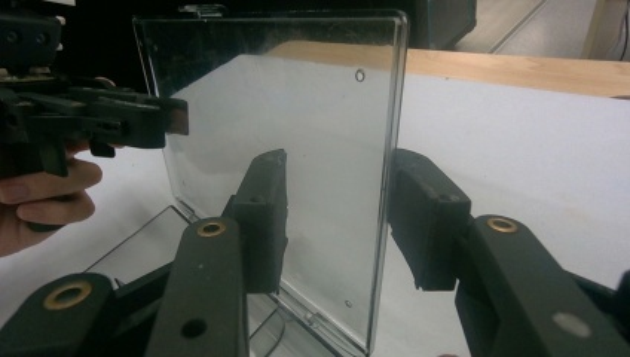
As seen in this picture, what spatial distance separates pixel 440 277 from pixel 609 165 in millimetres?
220

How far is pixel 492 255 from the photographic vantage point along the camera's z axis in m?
0.060

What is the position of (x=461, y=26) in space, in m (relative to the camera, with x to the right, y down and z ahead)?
(0.801, -0.829, 1.749)

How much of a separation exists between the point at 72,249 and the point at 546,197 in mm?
400

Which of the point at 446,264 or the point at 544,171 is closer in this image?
the point at 446,264

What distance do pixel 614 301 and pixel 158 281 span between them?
87 mm

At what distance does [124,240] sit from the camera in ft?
0.968

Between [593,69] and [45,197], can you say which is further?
[593,69]

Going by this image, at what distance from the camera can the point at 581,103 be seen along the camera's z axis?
10.52 inches

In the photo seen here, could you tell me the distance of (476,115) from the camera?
0.960 ft

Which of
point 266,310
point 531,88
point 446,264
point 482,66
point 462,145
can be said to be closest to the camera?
point 446,264

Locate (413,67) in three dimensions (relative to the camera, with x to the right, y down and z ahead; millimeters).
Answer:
(131, -146, 424)

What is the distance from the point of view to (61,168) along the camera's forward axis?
0.182 metres

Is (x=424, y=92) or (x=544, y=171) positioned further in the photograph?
(x=424, y=92)

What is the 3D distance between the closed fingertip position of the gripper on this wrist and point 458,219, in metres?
0.045

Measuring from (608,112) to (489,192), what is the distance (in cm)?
12.6

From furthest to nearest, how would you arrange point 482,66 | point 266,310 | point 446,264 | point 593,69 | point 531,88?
point 482,66
point 593,69
point 531,88
point 266,310
point 446,264

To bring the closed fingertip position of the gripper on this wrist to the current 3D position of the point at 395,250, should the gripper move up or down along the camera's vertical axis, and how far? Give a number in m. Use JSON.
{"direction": "down", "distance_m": 0.041}

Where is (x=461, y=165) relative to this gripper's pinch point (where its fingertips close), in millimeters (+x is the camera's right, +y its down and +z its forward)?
(106, -16, 140)

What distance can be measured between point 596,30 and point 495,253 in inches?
61.61

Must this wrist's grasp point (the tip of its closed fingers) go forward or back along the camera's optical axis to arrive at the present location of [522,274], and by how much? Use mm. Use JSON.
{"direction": "back", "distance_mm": 57}

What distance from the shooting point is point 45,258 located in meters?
0.307

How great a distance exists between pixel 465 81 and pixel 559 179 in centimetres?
15.8

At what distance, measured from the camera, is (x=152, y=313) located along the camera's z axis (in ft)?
0.203

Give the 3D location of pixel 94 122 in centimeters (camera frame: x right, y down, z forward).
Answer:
(-12.1, -3.0, 17.6)

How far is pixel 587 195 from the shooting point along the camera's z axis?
0.673ft

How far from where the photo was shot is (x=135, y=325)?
0.059 meters
